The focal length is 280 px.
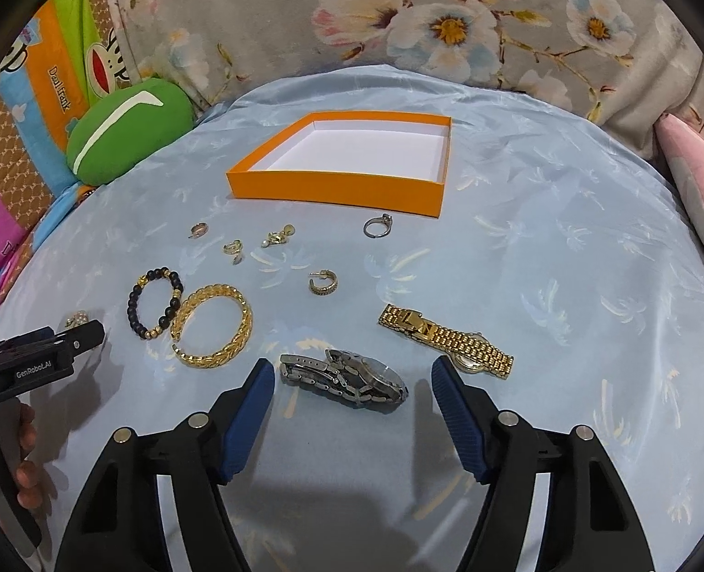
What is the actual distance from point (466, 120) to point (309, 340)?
412 millimetres

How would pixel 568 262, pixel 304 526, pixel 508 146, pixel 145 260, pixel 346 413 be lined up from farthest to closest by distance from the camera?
pixel 508 146 > pixel 145 260 > pixel 568 262 > pixel 346 413 > pixel 304 526

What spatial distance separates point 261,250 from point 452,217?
154 millimetres

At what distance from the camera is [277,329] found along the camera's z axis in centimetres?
15.8

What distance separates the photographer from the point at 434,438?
11.1 centimetres

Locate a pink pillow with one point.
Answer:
[692,177]

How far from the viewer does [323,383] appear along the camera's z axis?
5.05 inches

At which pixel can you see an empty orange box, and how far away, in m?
[338,183], 0.222 m

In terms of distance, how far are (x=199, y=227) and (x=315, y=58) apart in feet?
1.547

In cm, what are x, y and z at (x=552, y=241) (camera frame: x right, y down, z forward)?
(16.6, -3.8, 19.1)

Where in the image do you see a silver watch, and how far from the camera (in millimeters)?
(347, 380), 127 millimeters

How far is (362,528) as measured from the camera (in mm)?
85

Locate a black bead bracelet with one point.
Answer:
(155, 302)

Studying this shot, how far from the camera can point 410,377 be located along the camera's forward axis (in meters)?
0.133

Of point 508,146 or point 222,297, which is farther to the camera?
point 508,146

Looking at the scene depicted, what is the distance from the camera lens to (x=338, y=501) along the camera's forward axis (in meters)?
0.095

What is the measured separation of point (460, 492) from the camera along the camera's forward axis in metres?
0.092

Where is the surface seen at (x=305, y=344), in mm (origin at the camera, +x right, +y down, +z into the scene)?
(-25, 31, 150)

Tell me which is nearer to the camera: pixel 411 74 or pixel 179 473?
pixel 179 473

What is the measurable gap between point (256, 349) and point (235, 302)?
1.64 inches

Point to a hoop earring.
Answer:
[322, 282]

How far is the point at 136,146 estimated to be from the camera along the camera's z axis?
0.444 metres

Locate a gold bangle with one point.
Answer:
[214,326]
